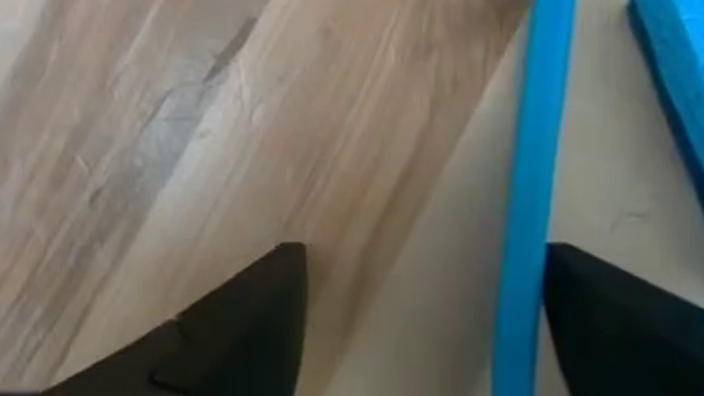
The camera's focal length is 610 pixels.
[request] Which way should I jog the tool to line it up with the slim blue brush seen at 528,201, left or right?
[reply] right
